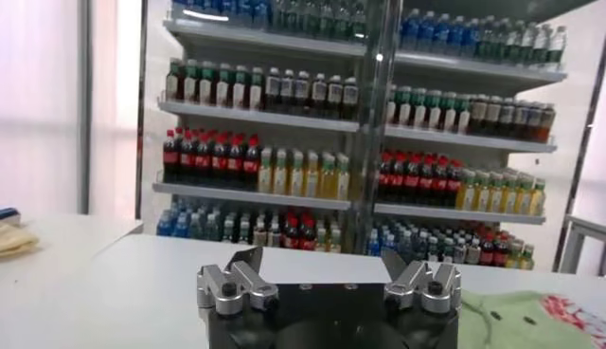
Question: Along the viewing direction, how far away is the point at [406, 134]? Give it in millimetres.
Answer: It's roughly 1433 millimetres from the lens.

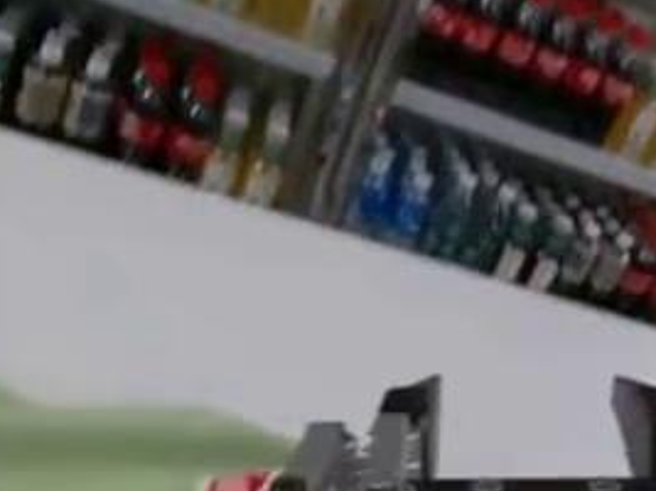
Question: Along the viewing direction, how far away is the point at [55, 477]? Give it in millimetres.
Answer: It's roughly 325 millimetres from the lens.

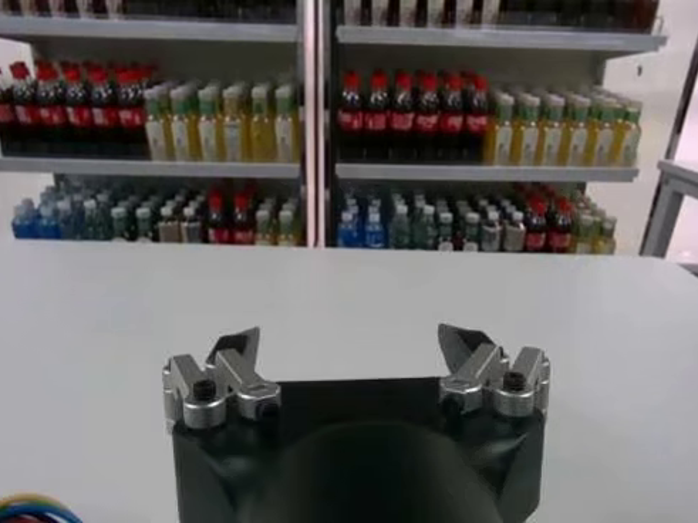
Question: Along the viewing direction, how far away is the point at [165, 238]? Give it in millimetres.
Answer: It's roughly 1418 millimetres from the lens.

